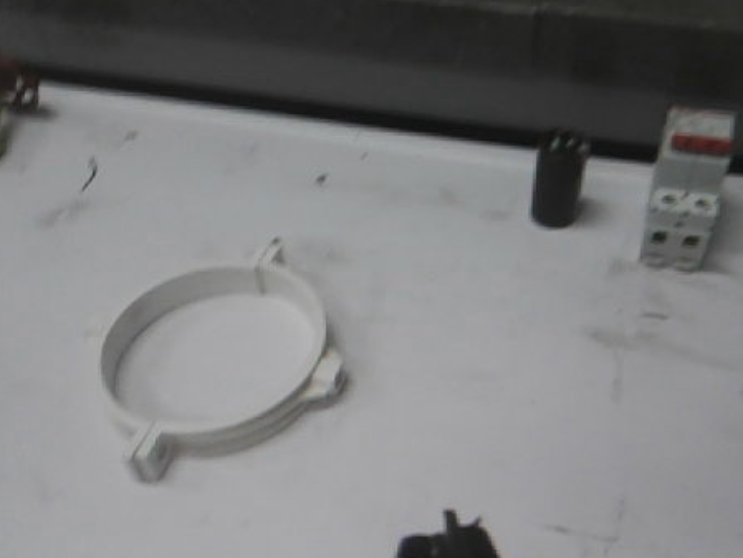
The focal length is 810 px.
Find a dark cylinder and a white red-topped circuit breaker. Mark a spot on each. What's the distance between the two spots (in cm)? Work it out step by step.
Dark cylinder: pixel (565, 149), depth ≈ 46.9 cm
White red-topped circuit breaker: pixel (697, 134), depth ≈ 44.0 cm
Offset in the image plane ≈ 6.6 cm
Depth offset = 46.9 - 44.0 = 2.9 cm
Straight-line distance = √(offset in the image plane² + depth offset²) = √(6.6² + 2.9²) = 7.2 cm
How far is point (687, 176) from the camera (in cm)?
44.7
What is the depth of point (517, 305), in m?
0.466
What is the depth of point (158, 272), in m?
0.491
